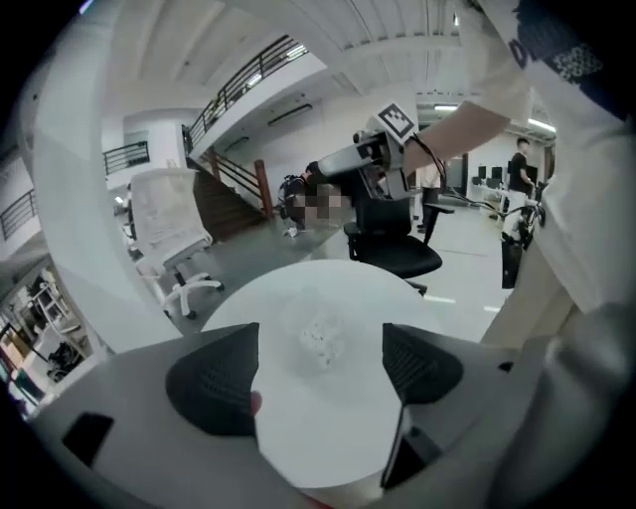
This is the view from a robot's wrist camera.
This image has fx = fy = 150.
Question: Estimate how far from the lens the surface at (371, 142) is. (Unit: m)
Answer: From where the picture was taken, the surface at (371, 142) is about 0.18 m away.

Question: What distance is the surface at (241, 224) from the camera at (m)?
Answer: Seen from the camera, the surface at (241, 224) lies at a depth of 2.68 m.

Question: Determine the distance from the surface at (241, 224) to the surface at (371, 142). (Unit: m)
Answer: The direct distance between the surface at (241, 224) and the surface at (371, 142) works out to 2.99 m.

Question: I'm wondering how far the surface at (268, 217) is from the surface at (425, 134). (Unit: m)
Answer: The distance separating the surface at (425, 134) and the surface at (268, 217) is roughly 3.20 m.

